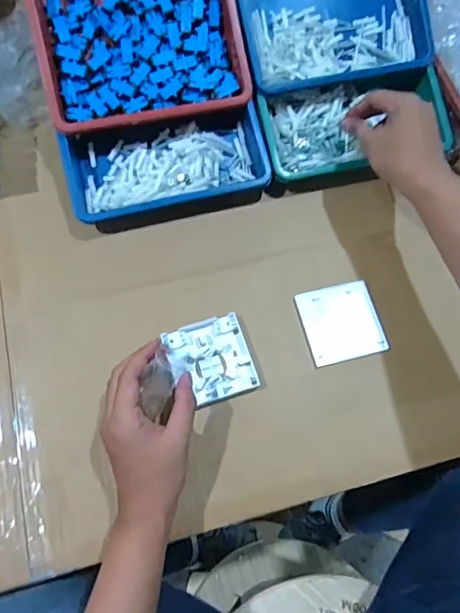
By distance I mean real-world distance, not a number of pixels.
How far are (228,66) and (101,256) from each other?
28.1cm

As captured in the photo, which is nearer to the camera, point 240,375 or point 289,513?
point 240,375

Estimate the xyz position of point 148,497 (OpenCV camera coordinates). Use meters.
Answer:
(-0.071, 0.166, 0.421)

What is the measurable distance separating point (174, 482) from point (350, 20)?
597 mm

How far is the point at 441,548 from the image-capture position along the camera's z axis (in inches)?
19.73

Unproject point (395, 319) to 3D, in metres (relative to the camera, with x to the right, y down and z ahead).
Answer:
(0.190, 0.015, 0.554)

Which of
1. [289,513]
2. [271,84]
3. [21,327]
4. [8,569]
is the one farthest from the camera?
[289,513]

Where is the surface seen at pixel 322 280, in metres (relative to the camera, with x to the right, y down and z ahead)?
(0.115, -0.032, 0.598)

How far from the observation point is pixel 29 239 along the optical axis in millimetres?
575

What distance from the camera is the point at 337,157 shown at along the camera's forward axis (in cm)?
62.2

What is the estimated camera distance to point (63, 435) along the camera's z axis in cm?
50.2

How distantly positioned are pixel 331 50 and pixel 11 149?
1.427 feet

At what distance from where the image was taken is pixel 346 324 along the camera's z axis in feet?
1.804

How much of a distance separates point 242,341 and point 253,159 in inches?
9.44

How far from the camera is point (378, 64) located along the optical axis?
0.624 m

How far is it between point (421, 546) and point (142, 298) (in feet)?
1.350

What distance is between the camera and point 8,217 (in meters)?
0.587

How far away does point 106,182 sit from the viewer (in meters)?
0.584

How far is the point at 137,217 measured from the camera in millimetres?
598

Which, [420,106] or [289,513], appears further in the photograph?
[289,513]

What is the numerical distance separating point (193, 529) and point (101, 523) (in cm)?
9.1

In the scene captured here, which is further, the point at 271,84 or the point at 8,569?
the point at 271,84

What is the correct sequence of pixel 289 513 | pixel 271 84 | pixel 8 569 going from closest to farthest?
pixel 8 569
pixel 271 84
pixel 289 513
